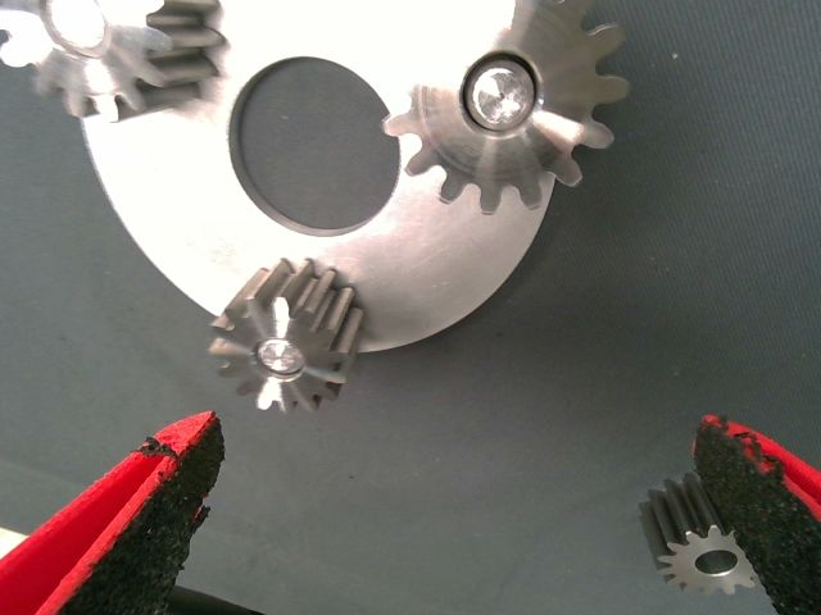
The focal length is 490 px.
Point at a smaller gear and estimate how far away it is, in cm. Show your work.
Location: (286, 340)
Opposite edges: (246, 394), (334, 289)
Apparent size = √((334 - 246)² + (394 - 289)²) = 137 px
Actual size ≈ 4.2 cm
Distance from the camera = focal length · actual size / apparent size = 490 · 4.2 / 137 = 15.0 cm
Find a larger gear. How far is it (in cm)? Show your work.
Location: (500, 124)
Opposite edges: (478, 58), (580, 178)
Apparent size = √((580 - 478)² + (178 - 58)²) = 157 px
Actual size ≈ 3.3 cm
Distance from the camera = focal length · actual size / apparent size = 490 · 3.3 / 157 = 10.3 cm
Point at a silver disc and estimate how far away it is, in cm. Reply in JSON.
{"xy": [426, 262], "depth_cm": 15.5}
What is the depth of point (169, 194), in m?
0.151
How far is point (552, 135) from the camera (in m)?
0.102
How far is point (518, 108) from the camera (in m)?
0.103
